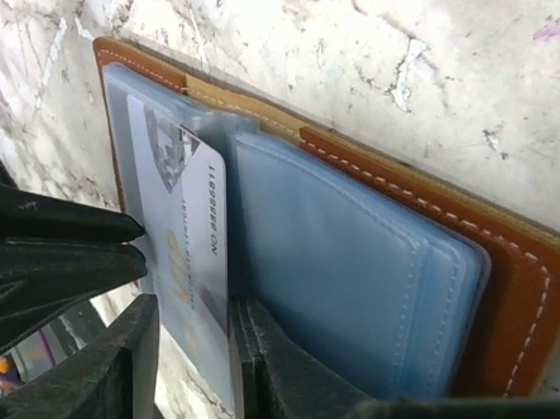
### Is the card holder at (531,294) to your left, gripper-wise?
No

